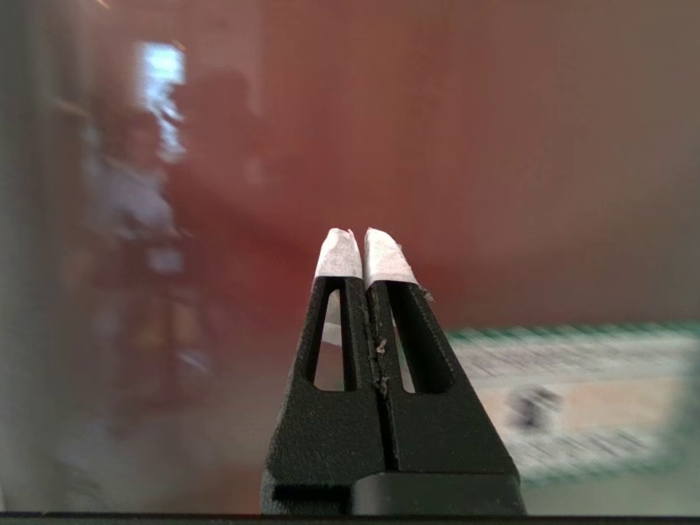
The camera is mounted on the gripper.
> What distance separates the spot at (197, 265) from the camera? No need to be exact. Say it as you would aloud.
Two hundred fifty-two millimetres.
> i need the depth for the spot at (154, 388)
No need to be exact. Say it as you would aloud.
Two hundred sixty-four millimetres.
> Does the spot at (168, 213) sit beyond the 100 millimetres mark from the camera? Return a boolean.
True
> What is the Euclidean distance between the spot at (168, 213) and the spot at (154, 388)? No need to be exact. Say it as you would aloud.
One hundred two millimetres.
